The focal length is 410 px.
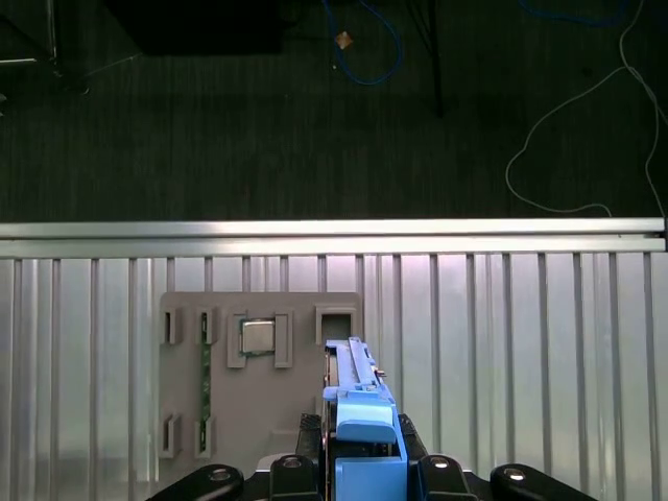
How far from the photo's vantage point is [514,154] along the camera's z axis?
50.43 inches

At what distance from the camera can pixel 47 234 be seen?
1.398ft

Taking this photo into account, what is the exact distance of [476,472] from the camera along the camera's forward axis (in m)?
0.436

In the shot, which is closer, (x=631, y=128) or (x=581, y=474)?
(x=581, y=474)

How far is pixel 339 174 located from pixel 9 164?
991mm

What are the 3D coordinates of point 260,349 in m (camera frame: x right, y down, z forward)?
(-0.074, 0.094, 0.414)

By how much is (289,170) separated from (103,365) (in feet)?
3.002

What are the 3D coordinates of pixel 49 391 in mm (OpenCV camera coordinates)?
(-294, 141, 421)

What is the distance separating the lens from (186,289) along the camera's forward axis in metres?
0.429

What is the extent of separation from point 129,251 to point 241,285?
0.122m

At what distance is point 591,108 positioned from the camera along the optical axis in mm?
1300

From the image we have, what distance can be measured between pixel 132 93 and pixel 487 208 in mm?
1145

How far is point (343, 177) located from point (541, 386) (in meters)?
0.920

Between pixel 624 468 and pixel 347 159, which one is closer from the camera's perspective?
pixel 624 468

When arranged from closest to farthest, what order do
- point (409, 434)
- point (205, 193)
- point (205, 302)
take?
point (409, 434) < point (205, 302) < point (205, 193)

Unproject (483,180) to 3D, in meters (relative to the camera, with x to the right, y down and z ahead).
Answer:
(0.463, -0.232, 1.273)

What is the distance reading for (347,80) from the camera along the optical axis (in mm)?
1270

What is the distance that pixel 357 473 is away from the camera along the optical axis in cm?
11.6

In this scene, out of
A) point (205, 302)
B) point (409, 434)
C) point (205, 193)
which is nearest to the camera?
point (409, 434)

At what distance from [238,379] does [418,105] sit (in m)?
1.098

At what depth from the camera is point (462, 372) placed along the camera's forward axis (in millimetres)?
439

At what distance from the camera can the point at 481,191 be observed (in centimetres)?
127.2

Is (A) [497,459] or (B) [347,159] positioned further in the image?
(B) [347,159]
